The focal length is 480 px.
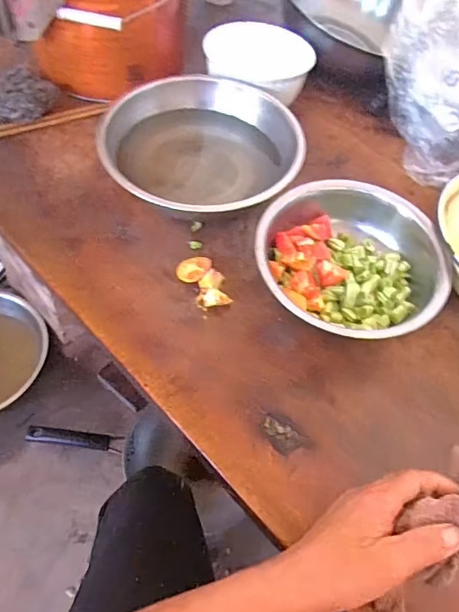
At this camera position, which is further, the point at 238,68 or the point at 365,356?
the point at 238,68

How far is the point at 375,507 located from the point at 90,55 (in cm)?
62.1

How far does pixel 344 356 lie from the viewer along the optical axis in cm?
50.4

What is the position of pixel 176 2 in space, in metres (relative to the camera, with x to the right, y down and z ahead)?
(-0.071, -0.404, 0.636)

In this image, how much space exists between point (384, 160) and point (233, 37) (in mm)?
272

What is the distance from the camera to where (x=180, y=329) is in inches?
20.14

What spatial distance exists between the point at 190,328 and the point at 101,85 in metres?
0.396

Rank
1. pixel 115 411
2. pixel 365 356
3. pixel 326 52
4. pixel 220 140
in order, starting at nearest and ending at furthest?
1. pixel 365 356
2. pixel 220 140
3. pixel 326 52
4. pixel 115 411

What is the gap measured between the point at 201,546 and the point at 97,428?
20.30 inches

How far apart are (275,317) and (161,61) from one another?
0.424 metres

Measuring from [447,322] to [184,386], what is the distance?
29.7cm

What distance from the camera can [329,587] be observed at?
0.300 metres

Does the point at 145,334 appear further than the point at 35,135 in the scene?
No

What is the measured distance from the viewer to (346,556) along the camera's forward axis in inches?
11.88

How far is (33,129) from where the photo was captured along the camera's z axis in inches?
24.96

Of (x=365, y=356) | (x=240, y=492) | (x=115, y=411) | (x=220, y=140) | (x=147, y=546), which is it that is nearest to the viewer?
(x=240, y=492)

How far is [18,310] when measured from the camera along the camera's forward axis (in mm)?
1059

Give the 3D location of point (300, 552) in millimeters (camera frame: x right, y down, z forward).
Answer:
(46, 162, 314)

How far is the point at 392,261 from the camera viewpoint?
1.781 feet

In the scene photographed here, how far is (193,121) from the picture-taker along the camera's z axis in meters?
0.653

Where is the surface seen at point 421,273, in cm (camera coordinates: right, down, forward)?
(21.5, -3.6, 53.7)

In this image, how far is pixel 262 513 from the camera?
0.418 m
